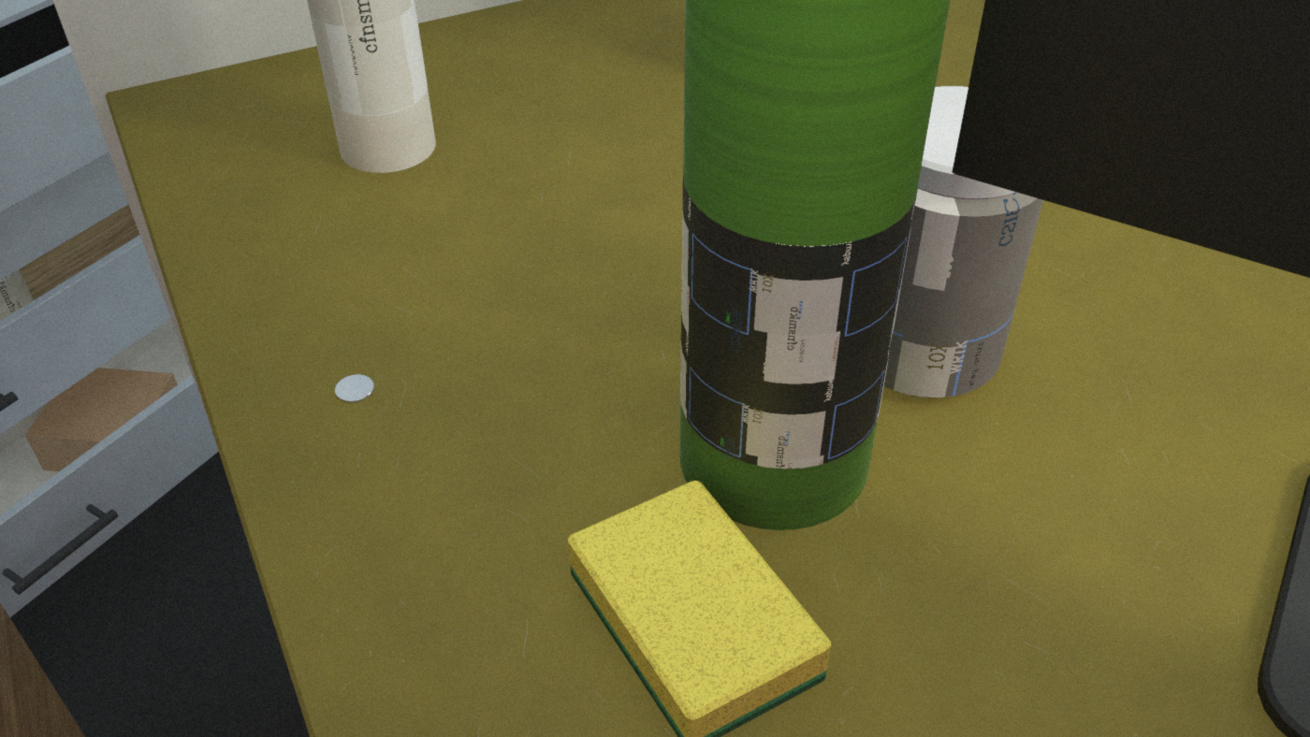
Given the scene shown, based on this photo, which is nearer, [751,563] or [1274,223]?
[1274,223]

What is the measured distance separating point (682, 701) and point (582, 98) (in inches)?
18.83

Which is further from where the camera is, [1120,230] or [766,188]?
[1120,230]

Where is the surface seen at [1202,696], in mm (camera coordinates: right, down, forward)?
(212, 127, 457)

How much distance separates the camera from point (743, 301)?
439 mm

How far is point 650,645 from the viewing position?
0.45m

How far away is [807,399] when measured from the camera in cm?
46.5

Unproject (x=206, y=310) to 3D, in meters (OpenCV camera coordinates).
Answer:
(-0.240, -0.031, 0.633)

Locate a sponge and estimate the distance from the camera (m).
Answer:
[697,612], 0.457 m

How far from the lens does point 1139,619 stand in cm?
48.4

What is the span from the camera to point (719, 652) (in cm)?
44.4

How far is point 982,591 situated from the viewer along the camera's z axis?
494 mm

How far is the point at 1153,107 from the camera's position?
1.335ft

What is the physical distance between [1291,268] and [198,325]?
51.0 cm

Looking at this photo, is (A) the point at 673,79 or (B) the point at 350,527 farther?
(A) the point at 673,79

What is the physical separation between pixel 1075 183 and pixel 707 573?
205 millimetres

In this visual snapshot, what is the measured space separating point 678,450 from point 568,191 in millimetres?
225

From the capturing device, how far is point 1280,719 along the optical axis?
442 millimetres
